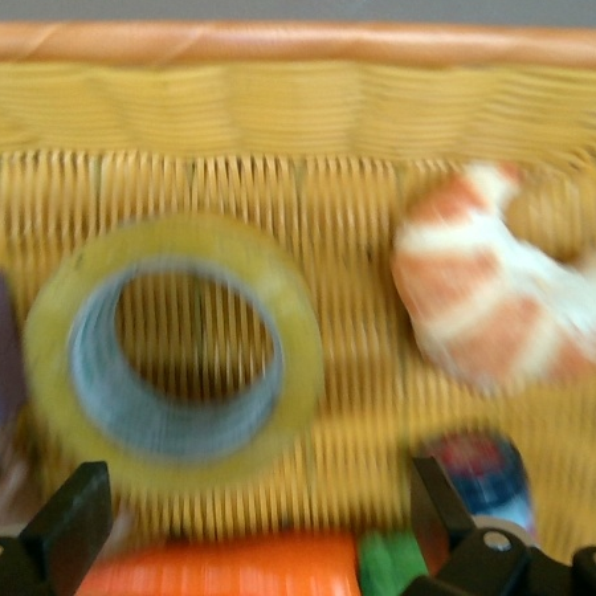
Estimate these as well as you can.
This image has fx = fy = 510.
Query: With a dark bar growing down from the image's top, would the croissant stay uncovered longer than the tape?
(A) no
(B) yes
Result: (A)
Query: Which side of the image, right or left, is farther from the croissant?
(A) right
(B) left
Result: (B)
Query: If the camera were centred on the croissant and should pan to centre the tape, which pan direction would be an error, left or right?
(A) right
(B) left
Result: (A)
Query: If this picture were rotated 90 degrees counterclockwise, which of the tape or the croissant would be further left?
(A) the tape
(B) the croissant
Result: (B)
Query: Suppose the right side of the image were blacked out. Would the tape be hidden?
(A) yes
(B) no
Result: (B)
